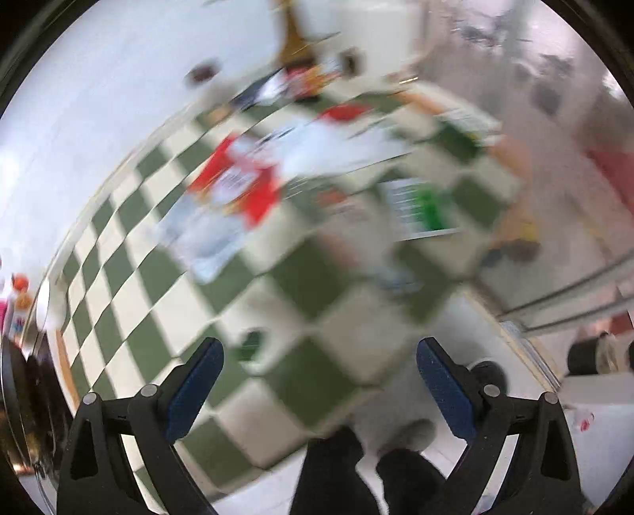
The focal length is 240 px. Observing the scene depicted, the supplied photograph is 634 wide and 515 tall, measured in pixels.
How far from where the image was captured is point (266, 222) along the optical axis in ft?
1.11

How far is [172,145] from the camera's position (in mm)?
427

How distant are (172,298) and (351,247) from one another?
27.0 centimetres

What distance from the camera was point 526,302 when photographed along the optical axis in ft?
2.31

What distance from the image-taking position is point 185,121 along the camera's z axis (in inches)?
16.70

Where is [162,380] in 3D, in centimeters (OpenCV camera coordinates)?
(-23.1, 16.4, 26.8)

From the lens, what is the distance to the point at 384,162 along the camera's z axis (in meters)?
0.35

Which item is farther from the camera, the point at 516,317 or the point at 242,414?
the point at 516,317

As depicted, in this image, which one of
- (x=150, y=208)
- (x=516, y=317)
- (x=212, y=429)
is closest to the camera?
(x=212, y=429)

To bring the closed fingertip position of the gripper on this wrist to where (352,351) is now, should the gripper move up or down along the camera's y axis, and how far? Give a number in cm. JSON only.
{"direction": "down", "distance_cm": 6.0}

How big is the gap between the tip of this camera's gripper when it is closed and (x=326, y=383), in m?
0.15

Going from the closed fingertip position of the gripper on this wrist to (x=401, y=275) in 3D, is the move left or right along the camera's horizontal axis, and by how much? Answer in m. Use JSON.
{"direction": "right", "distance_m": 0.098}

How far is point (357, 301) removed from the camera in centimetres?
27.7

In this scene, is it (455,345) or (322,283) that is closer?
(322,283)

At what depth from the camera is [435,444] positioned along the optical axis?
2.583 feet

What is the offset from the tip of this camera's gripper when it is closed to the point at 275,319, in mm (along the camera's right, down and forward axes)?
(-55, 29, 156)

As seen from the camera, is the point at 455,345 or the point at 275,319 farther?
the point at 455,345

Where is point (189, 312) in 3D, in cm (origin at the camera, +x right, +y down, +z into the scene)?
(-18.6, 6.3, 30.1)

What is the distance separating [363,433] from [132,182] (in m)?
1.20

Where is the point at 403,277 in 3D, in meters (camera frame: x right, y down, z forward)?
(0.099, 0.012, 0.277)

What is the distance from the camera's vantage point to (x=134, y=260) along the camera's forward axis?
341 millimetres

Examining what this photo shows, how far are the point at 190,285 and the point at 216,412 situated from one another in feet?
0.60

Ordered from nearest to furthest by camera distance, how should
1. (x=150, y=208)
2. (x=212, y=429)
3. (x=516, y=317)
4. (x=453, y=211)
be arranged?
(x=212, y=429), (x=453, y=211), (x=150, y=208), (x=516, y=317)

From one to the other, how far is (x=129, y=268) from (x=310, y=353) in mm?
357

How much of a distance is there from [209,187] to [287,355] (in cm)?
31.1

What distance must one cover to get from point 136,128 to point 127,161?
7.9 centimetres

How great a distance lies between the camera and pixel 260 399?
253mm
